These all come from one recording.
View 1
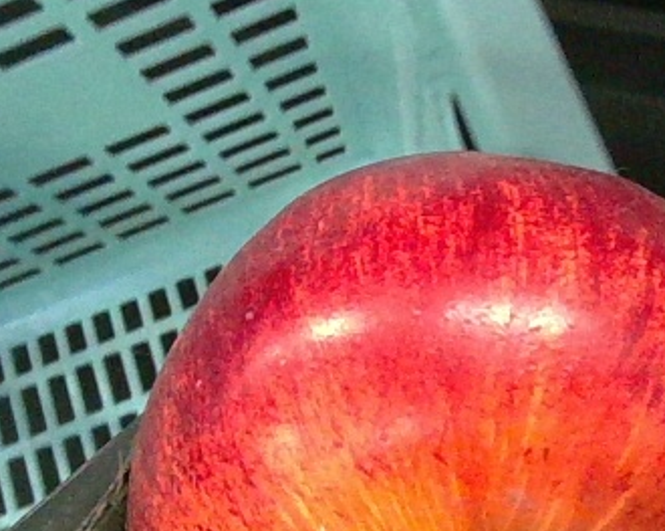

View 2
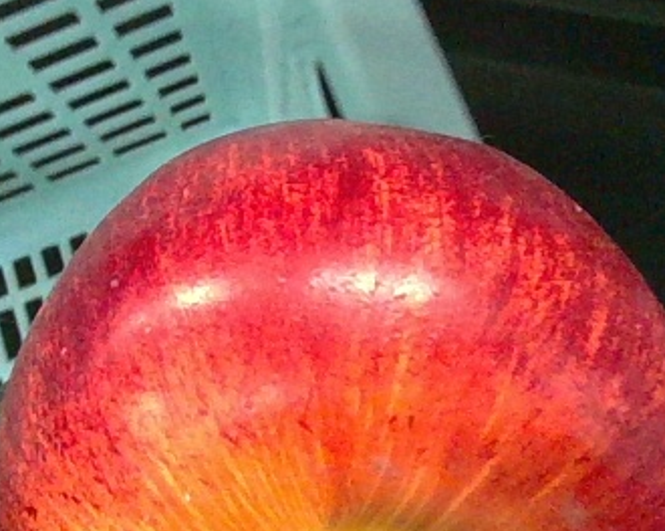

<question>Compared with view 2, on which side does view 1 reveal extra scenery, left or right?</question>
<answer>Left.</answer>
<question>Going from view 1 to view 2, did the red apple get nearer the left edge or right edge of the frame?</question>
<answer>Left edge.</answer>
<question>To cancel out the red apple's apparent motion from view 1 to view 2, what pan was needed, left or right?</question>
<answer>Left.</answer>
